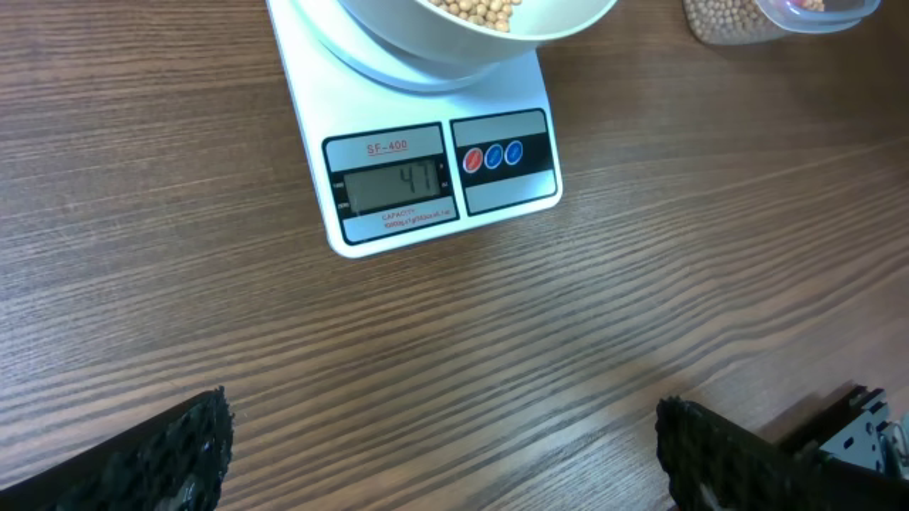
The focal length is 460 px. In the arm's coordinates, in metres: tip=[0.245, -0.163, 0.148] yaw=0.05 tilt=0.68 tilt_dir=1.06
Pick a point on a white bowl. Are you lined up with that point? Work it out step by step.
White bowl: pixel (408, 22)
Going straight down, the gripper lands at: (331, 350)
Error right in the picture ≈ 0.012 m
Error up in the picture ≈ 0.137 m
Picture right, in the arm's axes = (cos(yaw), sin(yaw)) = (cos(0.05), sin(0.05)) = (0.999, 0.050)
Picture up, in the arm's axes = (-sin(yaw), cos(yaw)) = (-0.050, 0.999)
Move = error right × picture right + error up × picture up = 0.012 × (0.999, 0.050) + 0.137 × (-0.050, 0.999) = (0.005, 0.137) m
Goal = tip + move = (0.245, -0.163) + (0.005, 0.137) = (0.250, -0.026) m
Distance to move = √(0.005² + 0.137²) = 0.137 m
Lined up (within 0.02 m)? 0.137 ≥ 0.02, so no
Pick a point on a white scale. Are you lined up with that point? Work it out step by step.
White scale: pixel (431, 135)
Going straight down, the gripper lands at: (331, 350)
Error right in the picture ≈ 0.045 m
Error up in the picture ≈ 0.116 m
Picture right, in the arm's axes = (cos(yaw), sin(yaw)) = (cos(0.05), sin(0.05)) = (0.999, 0.050)
Picture up, in the arm's axes = (-sin(yaw), cos(yaw)) = (-0.050, 0.999)
Move = error right × picture right + error up × picture up = 0.045 × (0.999, 0.050) + 0.116 × (-0.050, 0.999) = (0.039, 0.118) m
Goal = tip + move = (0.245, -0.163) + (0.039, 0.118) = (0.284, -0.045) m
Distance to move = √(0.039² + 0.118²) = 0.124 m
Lined up (within 0.02 m)? 0.124 ≥ 0.02, so no
